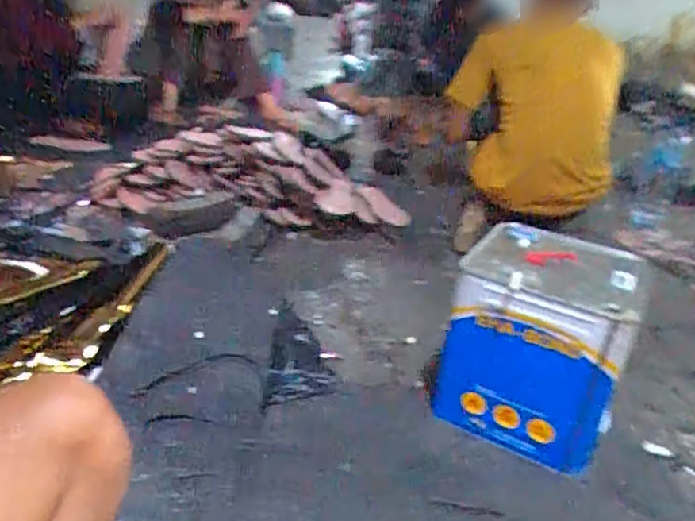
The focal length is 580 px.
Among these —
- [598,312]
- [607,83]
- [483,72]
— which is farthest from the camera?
[607,83]

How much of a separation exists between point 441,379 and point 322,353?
0.232m

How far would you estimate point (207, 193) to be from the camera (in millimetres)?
1480

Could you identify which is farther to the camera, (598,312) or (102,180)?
(102,180)

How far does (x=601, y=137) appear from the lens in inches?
63.36

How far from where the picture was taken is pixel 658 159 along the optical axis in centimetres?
163.5

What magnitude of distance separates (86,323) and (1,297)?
0.135 metres

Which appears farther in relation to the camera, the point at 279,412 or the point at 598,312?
the point at 279,412

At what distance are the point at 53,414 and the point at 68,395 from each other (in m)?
0.016

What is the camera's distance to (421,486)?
82.5 cm

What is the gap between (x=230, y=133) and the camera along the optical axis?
1603 mm

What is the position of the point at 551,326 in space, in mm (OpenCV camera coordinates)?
(262, 84, 750)

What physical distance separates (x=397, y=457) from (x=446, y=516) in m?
0.118

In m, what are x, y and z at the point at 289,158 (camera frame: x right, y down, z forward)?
(-0.153, -0.271, 1.552)

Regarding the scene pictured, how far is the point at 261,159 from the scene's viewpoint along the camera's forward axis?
1506 millimetres

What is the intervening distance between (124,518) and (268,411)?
0.262 meters

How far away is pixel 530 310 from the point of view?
78.1 centimetres

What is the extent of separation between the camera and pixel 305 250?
1580 millimetres

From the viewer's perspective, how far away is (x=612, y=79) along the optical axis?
4.593 ft

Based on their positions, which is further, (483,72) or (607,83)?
(607,83)

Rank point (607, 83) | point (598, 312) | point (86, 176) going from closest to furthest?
point (598, 312) → point (607, 83) → point (86, 176)

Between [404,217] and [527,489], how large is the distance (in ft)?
3.477

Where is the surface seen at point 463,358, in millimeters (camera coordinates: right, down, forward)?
(174, 147, 873)
